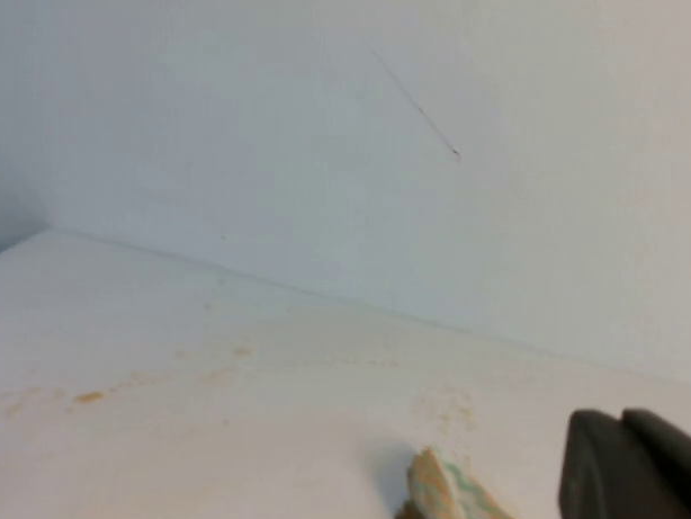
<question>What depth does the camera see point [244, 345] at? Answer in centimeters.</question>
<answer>Approximately 64.1 cm.</answer>
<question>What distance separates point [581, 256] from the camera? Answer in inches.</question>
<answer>Approximately 23.3 in.</answer>
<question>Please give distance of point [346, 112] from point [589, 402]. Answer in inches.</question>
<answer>Approximately 13.0 in.</answer>
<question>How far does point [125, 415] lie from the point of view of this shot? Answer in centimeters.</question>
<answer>Approximately 55.9 cm.</answer>
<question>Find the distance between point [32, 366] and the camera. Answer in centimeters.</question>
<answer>Approximately 60.1 cm.</answer>
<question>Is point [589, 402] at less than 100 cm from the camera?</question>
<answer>Yes.</answer>
